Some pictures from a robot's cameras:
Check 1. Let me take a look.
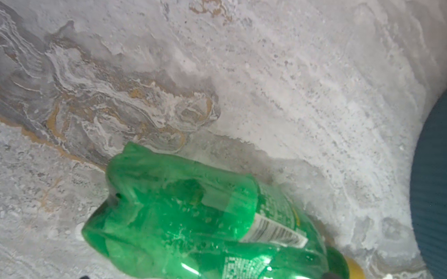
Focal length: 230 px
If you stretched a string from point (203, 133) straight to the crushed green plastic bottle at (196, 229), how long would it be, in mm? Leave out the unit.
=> 65
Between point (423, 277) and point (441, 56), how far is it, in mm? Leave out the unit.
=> 159
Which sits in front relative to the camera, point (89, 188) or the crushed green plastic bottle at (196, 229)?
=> crushed green plastic bottle at (196, 229)
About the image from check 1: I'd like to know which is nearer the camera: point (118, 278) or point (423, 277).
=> point (118, 278)
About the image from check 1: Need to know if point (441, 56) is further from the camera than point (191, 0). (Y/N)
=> Y
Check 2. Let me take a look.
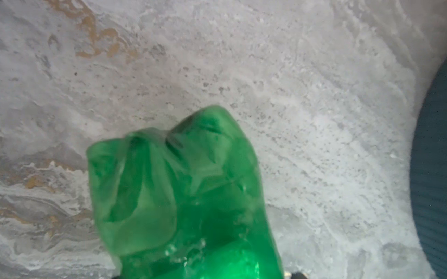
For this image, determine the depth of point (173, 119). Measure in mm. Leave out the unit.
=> 116
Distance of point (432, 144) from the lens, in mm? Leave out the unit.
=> 136
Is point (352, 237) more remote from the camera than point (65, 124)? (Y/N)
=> Y
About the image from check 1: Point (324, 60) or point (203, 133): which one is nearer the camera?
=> point (203, 133)
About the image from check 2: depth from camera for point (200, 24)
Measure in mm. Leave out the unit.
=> 120
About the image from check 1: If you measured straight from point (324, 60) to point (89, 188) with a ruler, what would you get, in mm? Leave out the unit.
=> 174
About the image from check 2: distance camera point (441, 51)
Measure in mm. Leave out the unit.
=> 149
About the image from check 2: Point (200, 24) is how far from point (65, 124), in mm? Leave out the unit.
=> 81
